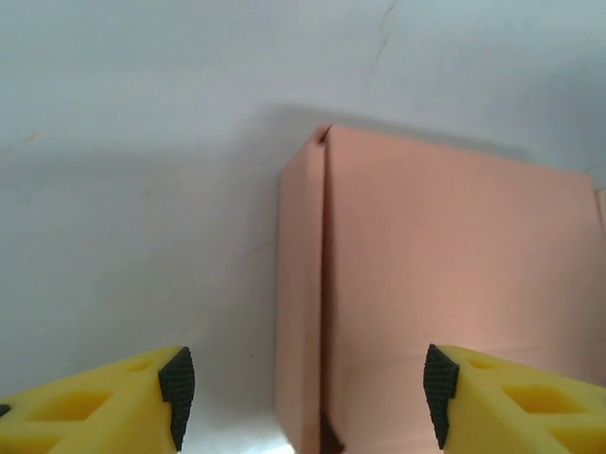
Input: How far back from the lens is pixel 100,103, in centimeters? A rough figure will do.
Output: 14 centimeters
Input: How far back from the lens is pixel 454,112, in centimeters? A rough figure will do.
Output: 20 centimeters
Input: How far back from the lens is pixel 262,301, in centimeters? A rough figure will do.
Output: 15 centimeters
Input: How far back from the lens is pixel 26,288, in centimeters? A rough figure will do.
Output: 12 centimeters
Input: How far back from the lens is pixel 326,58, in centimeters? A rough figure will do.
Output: 18 centimeters
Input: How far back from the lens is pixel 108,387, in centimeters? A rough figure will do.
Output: 7 centimeters
